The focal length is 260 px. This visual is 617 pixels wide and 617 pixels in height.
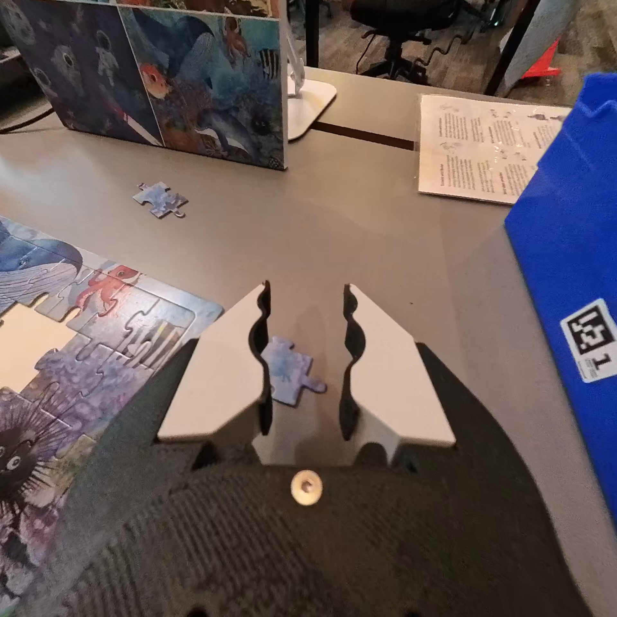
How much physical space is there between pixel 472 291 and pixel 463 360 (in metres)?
0.061

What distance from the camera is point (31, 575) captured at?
123mm

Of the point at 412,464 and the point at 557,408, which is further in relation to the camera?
the point at 557,408

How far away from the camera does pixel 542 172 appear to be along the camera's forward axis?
0.191m

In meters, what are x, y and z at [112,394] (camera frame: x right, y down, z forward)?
(-0.125, 0.055, 0.164)

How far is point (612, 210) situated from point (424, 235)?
0.367ft

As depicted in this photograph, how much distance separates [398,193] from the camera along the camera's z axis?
26.2 centimetres

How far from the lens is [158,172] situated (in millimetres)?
285

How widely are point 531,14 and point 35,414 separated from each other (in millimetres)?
2004

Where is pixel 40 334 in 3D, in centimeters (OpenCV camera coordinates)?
(-19.3, 1.9, 18.6)

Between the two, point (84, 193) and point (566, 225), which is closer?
point (566, 225)

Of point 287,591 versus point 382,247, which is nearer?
point 287,591

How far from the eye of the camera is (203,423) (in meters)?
0.065

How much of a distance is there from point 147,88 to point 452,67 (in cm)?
283.8

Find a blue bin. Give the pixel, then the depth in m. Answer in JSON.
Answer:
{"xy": [574, 250], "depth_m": 0.161}

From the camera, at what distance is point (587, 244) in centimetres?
15.2

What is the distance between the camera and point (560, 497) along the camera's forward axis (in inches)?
5.37

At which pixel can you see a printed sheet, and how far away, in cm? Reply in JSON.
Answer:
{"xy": [477, 147], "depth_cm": 29.9}

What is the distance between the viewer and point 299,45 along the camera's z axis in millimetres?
2277
